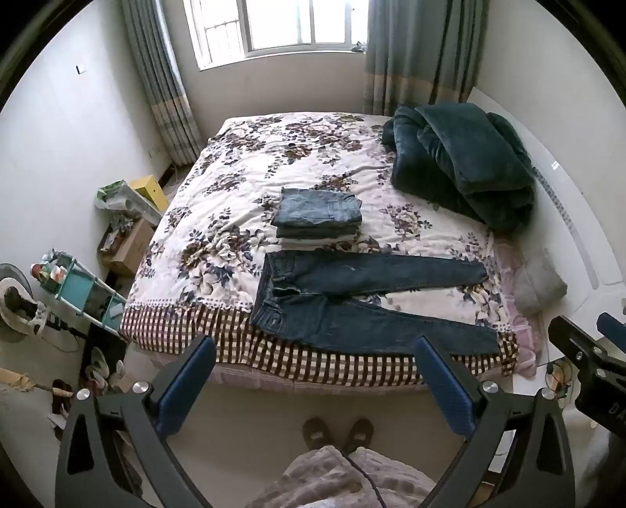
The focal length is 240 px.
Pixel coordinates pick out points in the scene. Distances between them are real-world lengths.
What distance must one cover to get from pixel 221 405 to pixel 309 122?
185.0 cm

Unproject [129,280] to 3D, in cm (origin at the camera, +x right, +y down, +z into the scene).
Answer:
(-144.3, 12.4, 145.9)

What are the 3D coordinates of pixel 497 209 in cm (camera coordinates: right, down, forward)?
(82.0, -25.0, 83.0)

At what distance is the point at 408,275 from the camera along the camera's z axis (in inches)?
33.44

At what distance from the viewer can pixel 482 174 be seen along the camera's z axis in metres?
0.786

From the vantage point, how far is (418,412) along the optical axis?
96.6cm

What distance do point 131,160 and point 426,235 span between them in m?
2.287

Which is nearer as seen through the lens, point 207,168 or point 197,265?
point 197,265

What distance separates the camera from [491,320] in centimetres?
72.5

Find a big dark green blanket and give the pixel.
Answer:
(462, 164)

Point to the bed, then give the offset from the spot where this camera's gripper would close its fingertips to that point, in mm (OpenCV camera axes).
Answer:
[234, 203], offset (-383, -326, 943)

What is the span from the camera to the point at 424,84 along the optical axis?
4.417ft

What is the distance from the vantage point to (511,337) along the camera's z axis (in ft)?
2.163

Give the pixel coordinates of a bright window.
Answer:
(289, 27)

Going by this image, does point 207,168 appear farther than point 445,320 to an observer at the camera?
Yes

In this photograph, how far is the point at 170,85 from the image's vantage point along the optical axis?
1.328 m

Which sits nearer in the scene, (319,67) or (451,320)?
(451,320)

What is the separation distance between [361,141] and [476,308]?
1.146 meters

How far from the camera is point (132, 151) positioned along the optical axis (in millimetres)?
1464

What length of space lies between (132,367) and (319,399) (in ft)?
3.860
